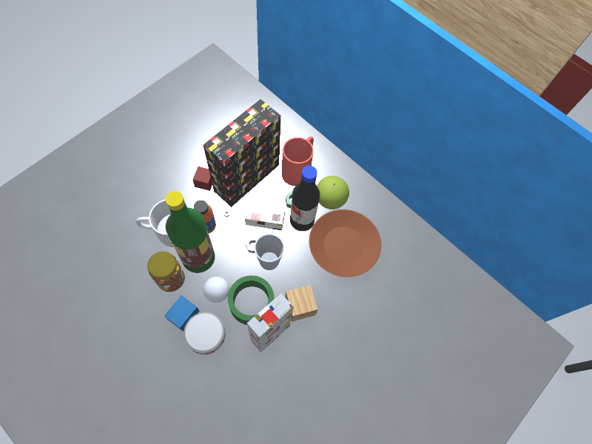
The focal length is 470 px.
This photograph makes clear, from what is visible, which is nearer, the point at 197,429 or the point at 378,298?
the point at 197,429

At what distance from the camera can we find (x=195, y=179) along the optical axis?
3.674ft

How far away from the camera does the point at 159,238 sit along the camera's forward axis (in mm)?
1066

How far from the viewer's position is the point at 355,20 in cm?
113.5

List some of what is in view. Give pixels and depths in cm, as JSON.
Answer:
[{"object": "bottle", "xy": [305, 200], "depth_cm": 98.5}, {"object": "cup", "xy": [268, 251], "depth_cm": 108.8}, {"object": "cube", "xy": [202, 179], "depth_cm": 112.1}, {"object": "box", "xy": [265, 216], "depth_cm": 109.2}]

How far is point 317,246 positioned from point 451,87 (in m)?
0.469

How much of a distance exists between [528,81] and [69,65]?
77.24 inches

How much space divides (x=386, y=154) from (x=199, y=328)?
77.3cm

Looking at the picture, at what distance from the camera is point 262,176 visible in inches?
45.54

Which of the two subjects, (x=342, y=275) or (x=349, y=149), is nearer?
(x=342, y=275)

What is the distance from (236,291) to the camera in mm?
1023

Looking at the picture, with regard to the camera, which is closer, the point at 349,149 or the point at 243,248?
the point at 243,248

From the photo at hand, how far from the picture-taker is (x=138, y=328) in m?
1.010

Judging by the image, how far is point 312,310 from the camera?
38.95 inches

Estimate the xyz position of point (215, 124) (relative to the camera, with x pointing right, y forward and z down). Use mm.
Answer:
(-212, 1234, -257)

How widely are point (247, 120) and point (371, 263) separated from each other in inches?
16.68

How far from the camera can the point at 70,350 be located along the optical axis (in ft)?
3.229

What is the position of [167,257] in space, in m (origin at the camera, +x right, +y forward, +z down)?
(-0.266, 0.970, 0.073)
